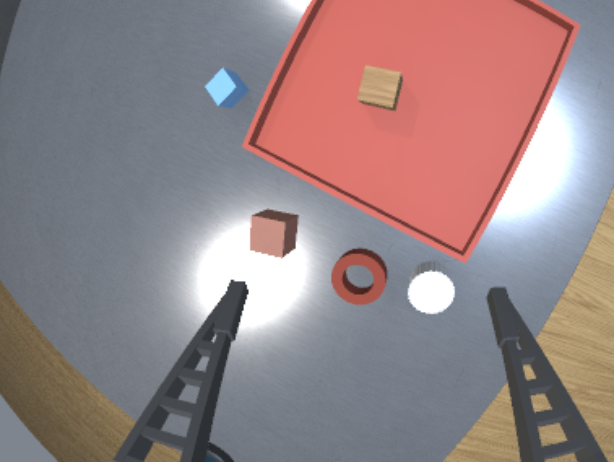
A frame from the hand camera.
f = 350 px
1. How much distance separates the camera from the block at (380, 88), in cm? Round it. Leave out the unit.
28
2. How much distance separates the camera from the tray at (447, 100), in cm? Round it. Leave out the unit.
29
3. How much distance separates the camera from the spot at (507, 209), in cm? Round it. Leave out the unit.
30
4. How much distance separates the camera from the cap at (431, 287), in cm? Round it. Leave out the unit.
31
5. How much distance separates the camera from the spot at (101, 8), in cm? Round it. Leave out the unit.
41
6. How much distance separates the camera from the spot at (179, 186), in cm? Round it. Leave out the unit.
41
